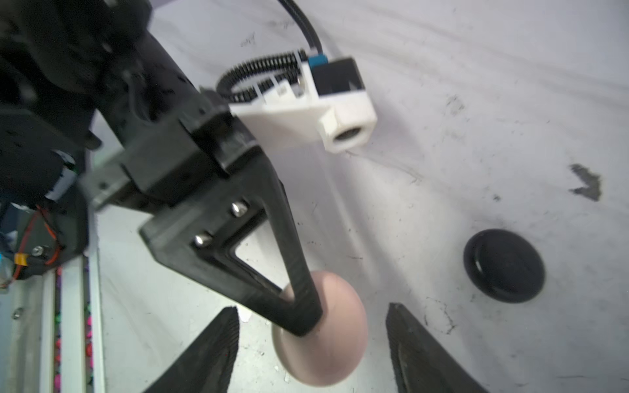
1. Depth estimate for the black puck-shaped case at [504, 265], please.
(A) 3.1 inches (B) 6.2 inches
B
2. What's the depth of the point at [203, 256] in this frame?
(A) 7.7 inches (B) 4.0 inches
B
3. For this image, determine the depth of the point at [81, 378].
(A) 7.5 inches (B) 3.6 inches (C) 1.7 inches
A
